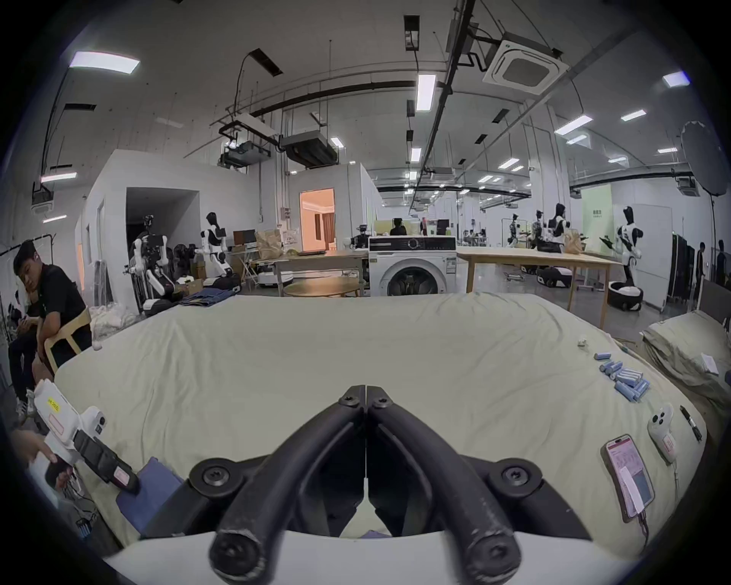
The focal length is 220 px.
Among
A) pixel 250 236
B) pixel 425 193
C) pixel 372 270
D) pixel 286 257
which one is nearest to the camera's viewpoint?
pixel 372 270

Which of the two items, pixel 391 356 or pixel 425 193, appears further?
pixel 425 193

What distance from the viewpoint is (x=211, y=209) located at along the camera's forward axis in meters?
4.157

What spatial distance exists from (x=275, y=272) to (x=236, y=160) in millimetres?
5187

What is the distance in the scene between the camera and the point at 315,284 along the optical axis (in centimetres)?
203.6

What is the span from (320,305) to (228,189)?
18.866ft

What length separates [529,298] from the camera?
2.704ft

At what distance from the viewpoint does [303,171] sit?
5.919 metres

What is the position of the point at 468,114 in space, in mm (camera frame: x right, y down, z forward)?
(3483, -6052, 5135)

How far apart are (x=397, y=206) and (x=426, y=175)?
1764mm

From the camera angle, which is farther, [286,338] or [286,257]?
[286,257]

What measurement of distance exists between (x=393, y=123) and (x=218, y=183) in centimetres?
620.8

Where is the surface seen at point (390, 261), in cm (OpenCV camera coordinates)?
(16.1, -20.4, 139.6)

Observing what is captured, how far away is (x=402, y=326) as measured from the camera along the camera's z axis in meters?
0.664

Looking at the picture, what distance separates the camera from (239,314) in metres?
0.836

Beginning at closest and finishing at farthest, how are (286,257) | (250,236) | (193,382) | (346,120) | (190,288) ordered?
1. (193,382)
2. (286,257)
3. (190,288)
4. (250,236)
5. (346,120)

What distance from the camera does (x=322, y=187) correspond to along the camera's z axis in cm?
600.1

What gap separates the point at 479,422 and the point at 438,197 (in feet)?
27.716

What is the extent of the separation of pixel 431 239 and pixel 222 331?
1.248 meters

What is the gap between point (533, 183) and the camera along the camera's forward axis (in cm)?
459.0

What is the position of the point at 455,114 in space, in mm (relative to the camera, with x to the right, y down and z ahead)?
(3070, -6053, 5311)

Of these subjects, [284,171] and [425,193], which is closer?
[284,171]

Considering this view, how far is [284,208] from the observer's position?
603.6 cm
